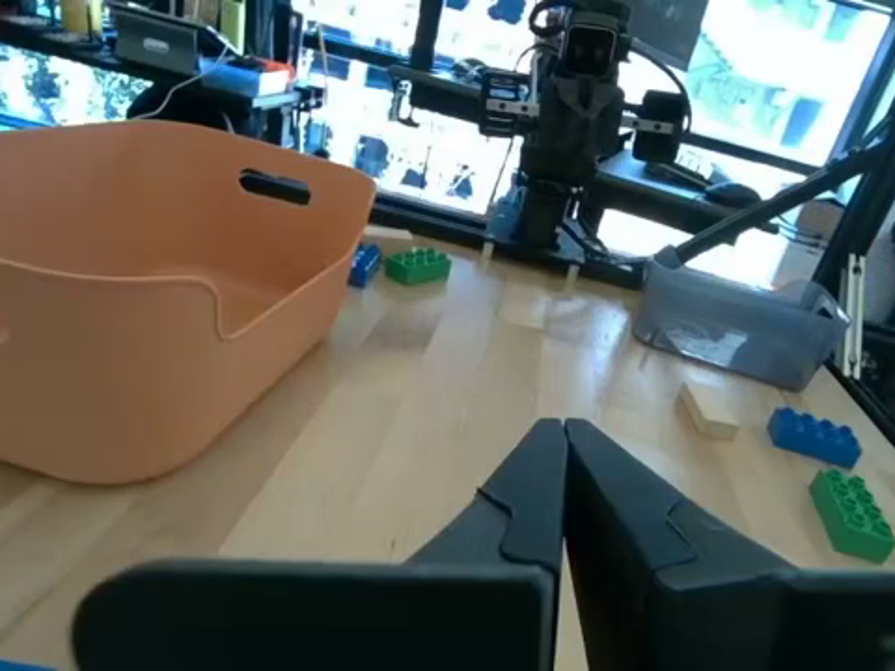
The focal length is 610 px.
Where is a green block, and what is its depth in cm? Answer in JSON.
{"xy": [856, 524], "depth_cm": 38.0}
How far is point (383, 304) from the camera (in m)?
0.537
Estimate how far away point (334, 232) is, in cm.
47.0
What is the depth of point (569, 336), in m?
0.577
